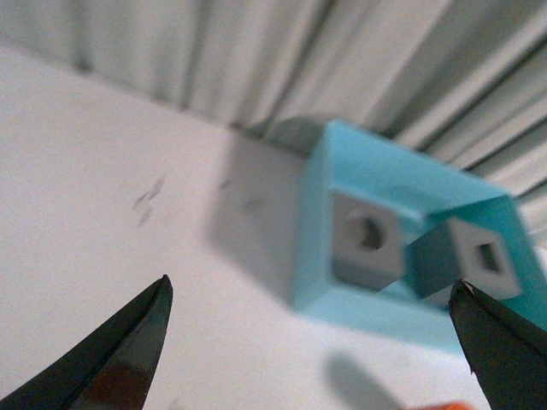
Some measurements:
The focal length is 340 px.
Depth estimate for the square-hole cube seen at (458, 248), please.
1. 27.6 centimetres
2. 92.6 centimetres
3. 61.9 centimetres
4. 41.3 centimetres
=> 4
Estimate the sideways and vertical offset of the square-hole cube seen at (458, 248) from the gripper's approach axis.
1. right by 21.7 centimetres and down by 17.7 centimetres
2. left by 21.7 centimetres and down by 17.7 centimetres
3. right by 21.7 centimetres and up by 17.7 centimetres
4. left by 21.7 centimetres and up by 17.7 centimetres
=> 1
